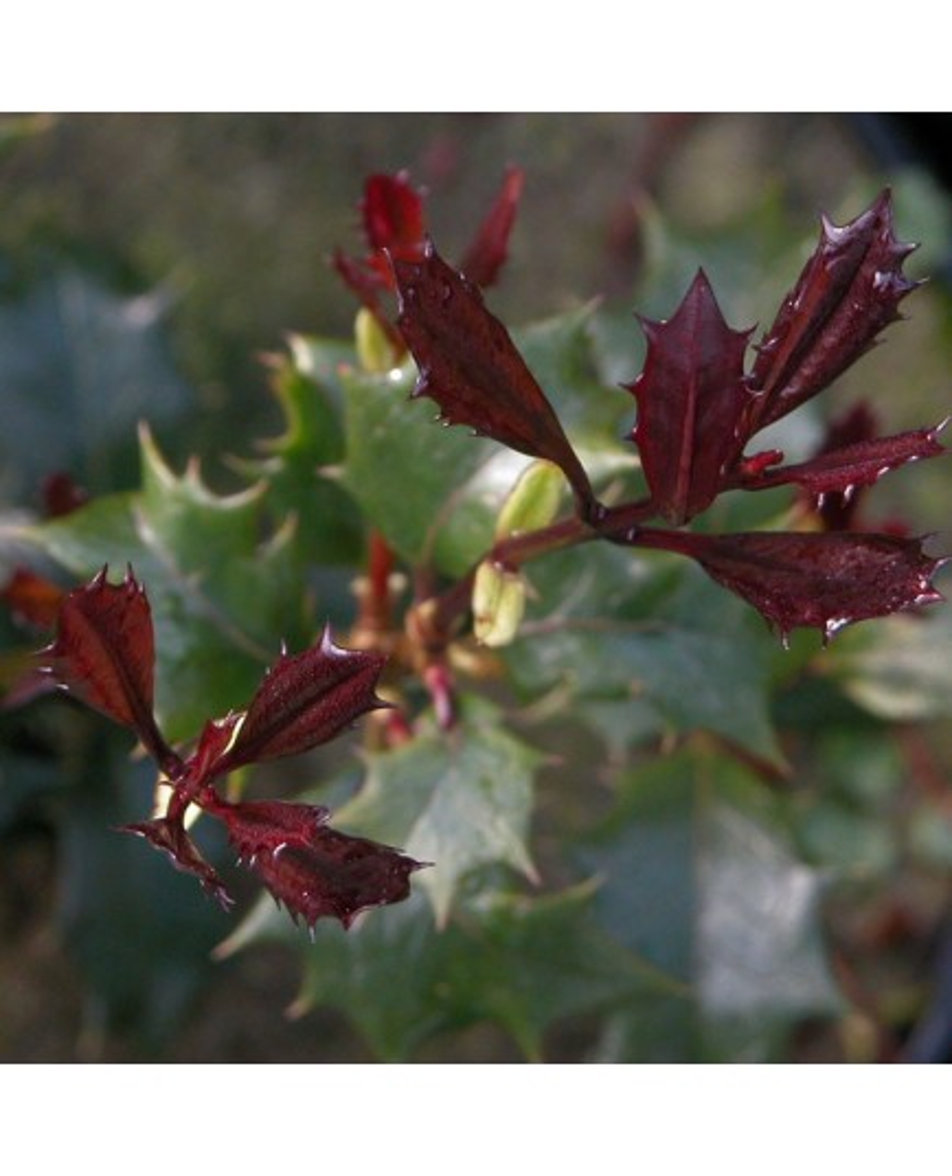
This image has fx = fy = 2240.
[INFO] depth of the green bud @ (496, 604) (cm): 23
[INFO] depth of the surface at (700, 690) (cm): 29
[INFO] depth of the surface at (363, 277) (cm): 24
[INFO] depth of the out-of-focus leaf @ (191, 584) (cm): 27
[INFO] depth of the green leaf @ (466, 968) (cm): 29
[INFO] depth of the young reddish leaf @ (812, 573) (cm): 20
